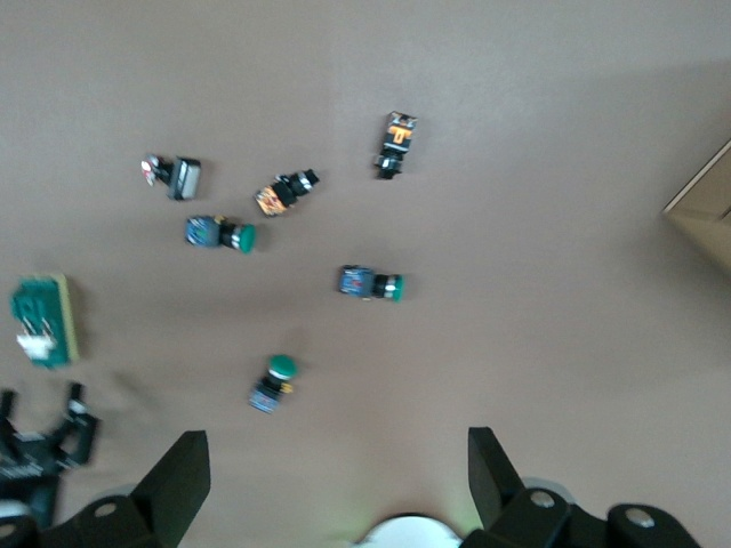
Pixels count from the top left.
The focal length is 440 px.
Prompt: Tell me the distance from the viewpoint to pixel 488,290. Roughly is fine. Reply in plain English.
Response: 0.59 m or so.

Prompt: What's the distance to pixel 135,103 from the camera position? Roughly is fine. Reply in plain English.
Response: It's 0.52 m away.

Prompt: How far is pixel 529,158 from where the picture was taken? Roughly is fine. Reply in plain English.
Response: Somewhere near 0.55 m.

